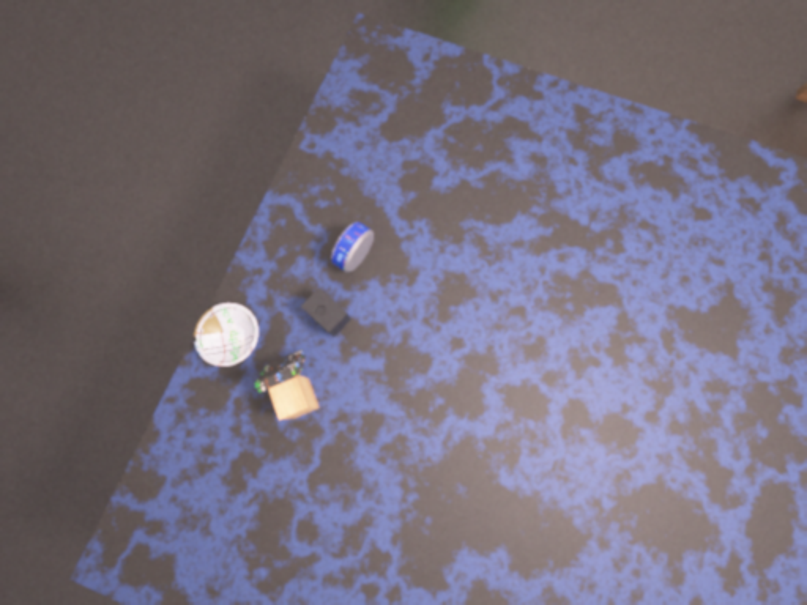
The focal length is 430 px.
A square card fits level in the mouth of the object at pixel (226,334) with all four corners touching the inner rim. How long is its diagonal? 3.9 in.
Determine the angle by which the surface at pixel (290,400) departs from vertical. 90 deg.
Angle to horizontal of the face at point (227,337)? 2 deg.
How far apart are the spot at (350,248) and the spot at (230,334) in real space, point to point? 10.4 in.
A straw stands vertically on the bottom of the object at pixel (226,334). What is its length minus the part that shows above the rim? 1.0 in.
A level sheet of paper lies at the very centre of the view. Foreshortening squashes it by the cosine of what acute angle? 14 deg.
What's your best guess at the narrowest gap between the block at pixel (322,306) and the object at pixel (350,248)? 2.0 in.
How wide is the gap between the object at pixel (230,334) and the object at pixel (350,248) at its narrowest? 6.4 in.
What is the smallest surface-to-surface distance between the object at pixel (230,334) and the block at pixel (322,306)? 3.3 in.
